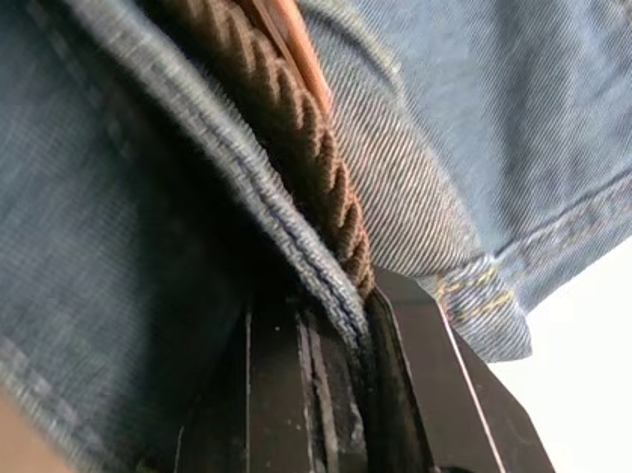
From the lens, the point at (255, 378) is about 6.3 centimetres away.
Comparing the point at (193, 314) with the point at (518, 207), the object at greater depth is the point at (518, 207).
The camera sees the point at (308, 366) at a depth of 6.7 centimetres.
